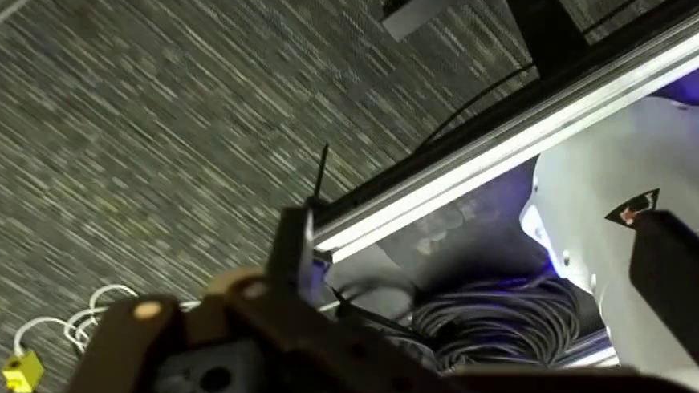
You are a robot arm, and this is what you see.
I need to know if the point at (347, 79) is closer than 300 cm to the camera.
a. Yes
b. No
a
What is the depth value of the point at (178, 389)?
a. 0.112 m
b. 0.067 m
a
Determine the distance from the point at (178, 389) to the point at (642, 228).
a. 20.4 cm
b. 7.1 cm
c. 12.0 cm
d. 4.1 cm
c
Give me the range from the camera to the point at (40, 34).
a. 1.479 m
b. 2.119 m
a
